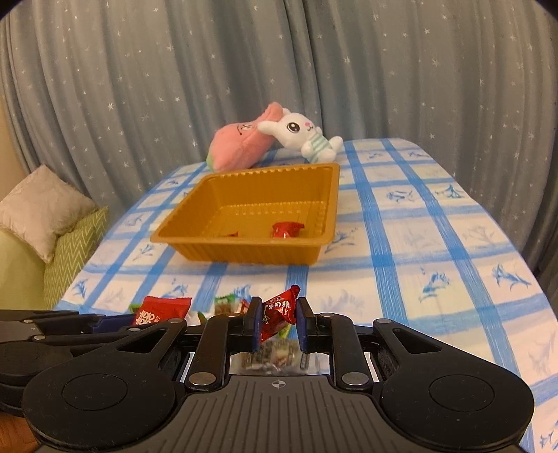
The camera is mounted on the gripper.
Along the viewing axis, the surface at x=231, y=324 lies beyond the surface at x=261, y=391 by 0.039 m.
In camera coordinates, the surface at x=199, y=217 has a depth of 0.461 m.
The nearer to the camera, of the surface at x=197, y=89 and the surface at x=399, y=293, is the surface at x=399, y=293.
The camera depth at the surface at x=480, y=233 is 0.316 m.
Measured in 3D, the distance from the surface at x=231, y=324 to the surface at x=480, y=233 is 0.402 m.
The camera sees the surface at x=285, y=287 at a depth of 0.325 m.
